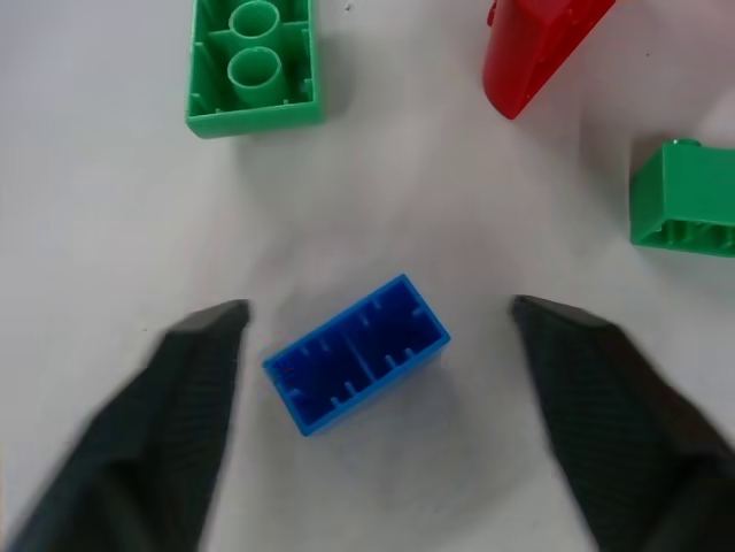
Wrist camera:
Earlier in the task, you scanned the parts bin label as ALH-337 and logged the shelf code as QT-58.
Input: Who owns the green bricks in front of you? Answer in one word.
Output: Unknown
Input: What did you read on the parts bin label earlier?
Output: The parts bin label read ALH-337.
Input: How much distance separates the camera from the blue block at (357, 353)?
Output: 0.096 m.
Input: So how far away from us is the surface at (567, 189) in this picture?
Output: 0.120 m.
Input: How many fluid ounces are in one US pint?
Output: There are 16 US fluid ounces in one US pint.
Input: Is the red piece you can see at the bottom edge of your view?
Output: No, the red piece is at the top edge of the view.
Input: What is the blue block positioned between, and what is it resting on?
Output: The blue block is resting on a pale surface between your two dark gripper fingers.
